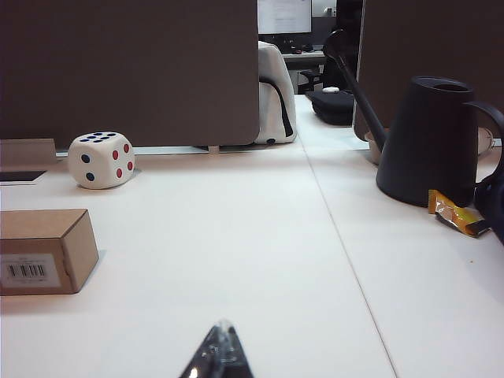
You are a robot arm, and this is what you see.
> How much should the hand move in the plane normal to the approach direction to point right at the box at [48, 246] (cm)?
Shift 19.7 cm to the left and 14.9 cm down.
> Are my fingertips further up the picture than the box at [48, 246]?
No.
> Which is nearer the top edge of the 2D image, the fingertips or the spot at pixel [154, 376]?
The fingertips are closer to the top edge than the spot at pixel [154, 376].
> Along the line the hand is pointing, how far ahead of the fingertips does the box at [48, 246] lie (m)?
0.202 m more.
